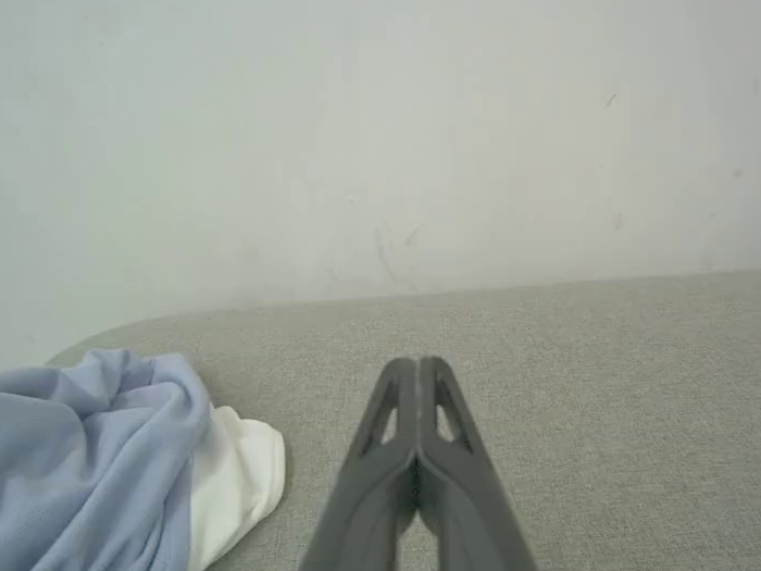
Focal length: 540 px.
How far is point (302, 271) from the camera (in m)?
0.608
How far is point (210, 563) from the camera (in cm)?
23.9
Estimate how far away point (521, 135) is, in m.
0.540
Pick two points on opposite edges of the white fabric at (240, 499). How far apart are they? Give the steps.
Physical span ~ 4.0 cm
Endpoints: (190, 495), (277, 502)
Span in the image = sqrt((277 - 190)**2 + (502 - 495)**2) = 87 px
